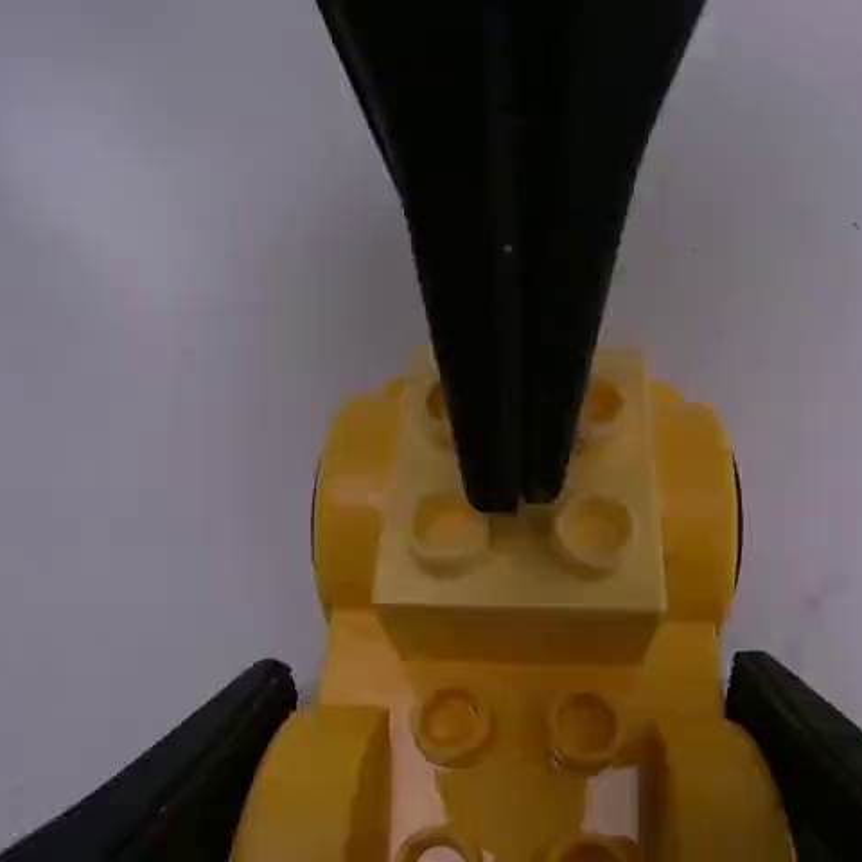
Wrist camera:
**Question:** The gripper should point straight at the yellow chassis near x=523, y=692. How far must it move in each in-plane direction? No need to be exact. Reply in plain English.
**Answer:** 0 mm to the right and 11 mm up to line up with the yellow chassis near x=523, y=692.

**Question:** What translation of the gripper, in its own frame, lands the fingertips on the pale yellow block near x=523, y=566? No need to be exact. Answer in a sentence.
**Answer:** That's 0 mm to the right, 30 mm up and 11 mm back.

